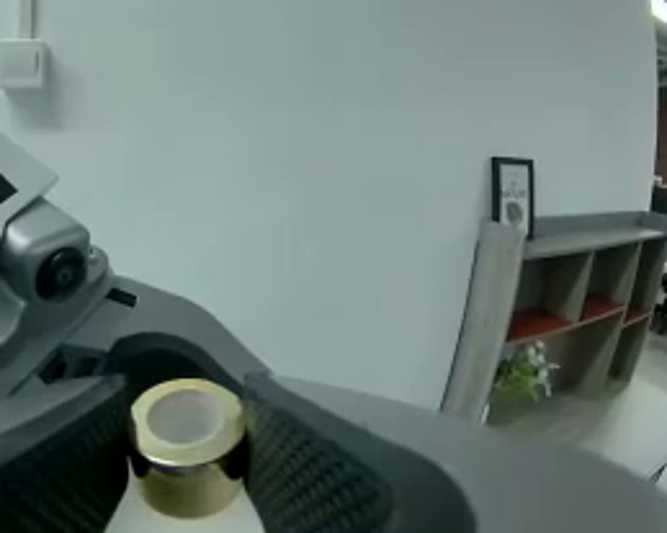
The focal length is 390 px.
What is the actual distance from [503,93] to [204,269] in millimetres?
819

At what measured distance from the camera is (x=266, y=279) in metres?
0.80

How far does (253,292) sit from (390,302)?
1.090ft

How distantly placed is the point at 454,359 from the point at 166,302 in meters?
1.09

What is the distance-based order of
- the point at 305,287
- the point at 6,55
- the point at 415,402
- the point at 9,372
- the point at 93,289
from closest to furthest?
1. the point at 9,372
2. the point at 93,289
3. the point at 6,55
4. the point at 305,287
5. the point at 415,402

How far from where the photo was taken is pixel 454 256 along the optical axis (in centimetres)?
100.1

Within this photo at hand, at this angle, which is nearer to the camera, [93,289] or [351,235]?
[93,289]

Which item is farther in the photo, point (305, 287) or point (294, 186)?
point (305, 287)

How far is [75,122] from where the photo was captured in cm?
53.8

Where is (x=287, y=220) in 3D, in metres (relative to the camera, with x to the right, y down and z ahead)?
(-0.089, -0.091, 0.775)

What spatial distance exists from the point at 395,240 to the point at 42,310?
84.7 cm

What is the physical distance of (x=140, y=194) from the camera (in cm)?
63.2

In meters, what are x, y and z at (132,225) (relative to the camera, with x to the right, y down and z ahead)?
(-0.362, -0.068, 0.645)

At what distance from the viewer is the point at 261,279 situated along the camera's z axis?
794 millimetres

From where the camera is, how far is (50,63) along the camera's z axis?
1.580 ft

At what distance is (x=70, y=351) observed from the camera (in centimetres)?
10.2

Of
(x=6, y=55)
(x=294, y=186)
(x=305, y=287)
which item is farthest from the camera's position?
(x=305, y=287)

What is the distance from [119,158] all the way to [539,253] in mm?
937

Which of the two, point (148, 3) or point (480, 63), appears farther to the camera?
point (480, 63)

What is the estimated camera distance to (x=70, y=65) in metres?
0.50

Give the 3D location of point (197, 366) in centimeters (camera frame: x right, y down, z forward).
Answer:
(-4.6, 3.7, 13.3)

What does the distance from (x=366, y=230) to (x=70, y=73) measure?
67.2cm

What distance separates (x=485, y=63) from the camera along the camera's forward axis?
0.88 meters
